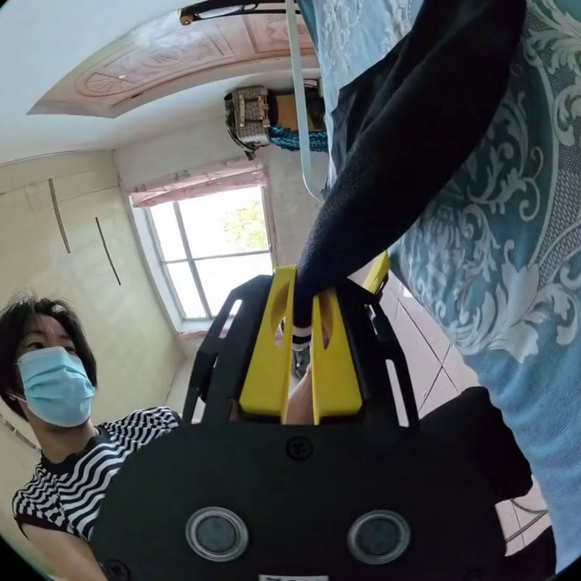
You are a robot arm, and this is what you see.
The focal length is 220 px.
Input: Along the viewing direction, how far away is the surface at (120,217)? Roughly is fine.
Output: About 2.7 meters
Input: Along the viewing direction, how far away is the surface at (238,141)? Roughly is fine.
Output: About 1.9 meters
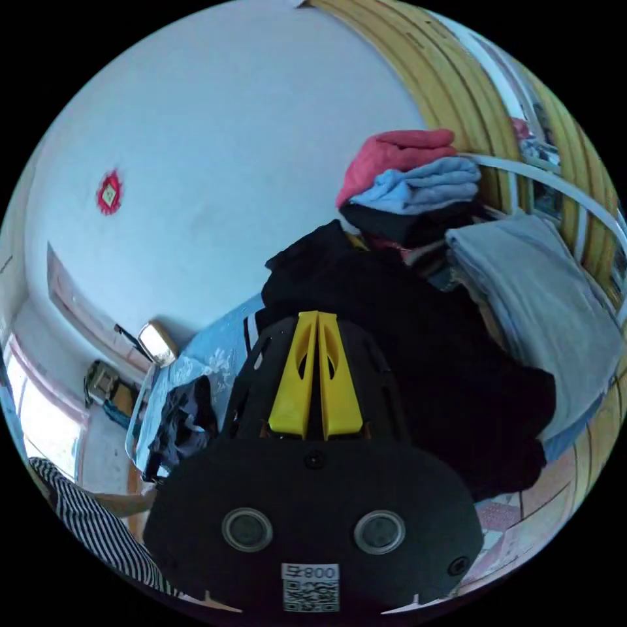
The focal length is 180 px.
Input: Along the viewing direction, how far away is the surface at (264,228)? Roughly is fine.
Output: About 0.8 meters
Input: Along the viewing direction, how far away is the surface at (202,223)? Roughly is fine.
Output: About 0.8 meters
